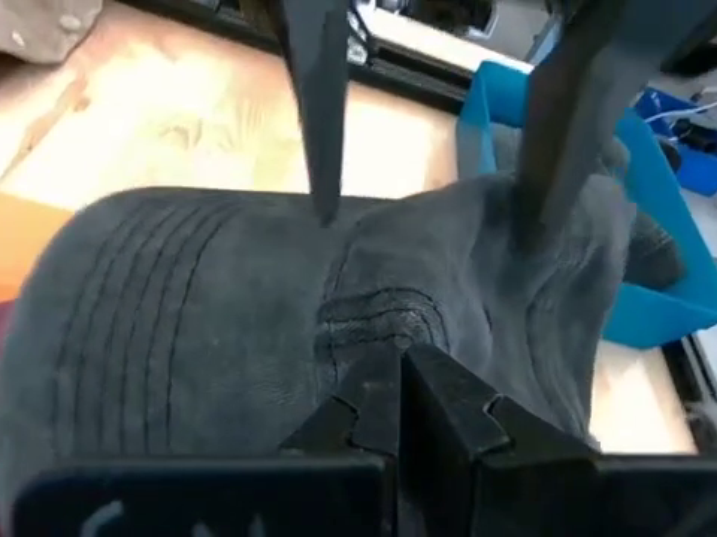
Need depth of the surface at x=275, y=281 from the camera. Report lengths in millimeters. Tell me briefly.
=> It's 138 mm away.
Can you estimate how far the surface at x=275, y=281 is from the surface at x=711, y=102? Report lengths in millimeters. Tell me briefly.
=> Close to 3216 mm.
Compute the depth of the surface at x=577, y=108 in camera coordinates. Report lengths in millimeters. Tell me briefly.
=> Around 120 mm.
Could you check if the surface at x=711, y=102 is closer to the camera than 1000 mm? Write 1 for yes and 0 for no.
=> 0
What's the z-distance of the surface at x=272, y=333 from the camera? Report lengths in millimeters. Tell me briefly.
=> Close to 135 mm.
Relative to the camera, is the surface at x=371, y=187 nearer than the surface at x=233, y=282? Write 1 for yes and 0 for no.
=> 0
What distance is the surface at x=663, y=443 from the camera at? Report lengths in millimeters. Tell me briefly.
=> Looks like 331 mm.
Give me the direct distance from the surface at x=233, y=282 to the surface at x=371, y=187. Report lengths in millimeters. Tell me briefly.
=> They're about 279 mm apart.
